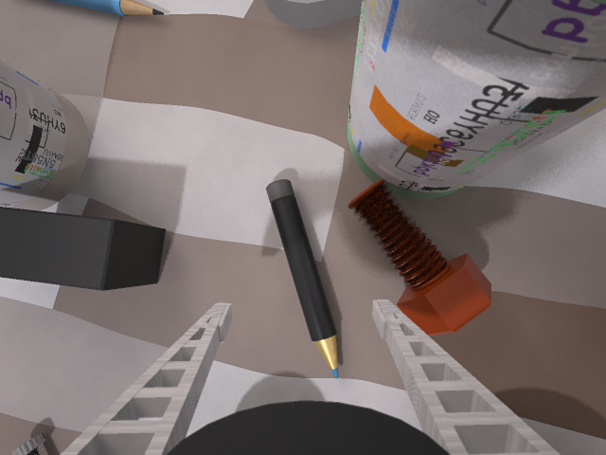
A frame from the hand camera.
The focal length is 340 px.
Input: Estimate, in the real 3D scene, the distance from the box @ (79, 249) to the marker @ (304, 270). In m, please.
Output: 0.088 meters
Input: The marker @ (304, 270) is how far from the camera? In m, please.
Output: 0.148 meters
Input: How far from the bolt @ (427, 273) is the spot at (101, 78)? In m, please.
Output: 0.189 meters
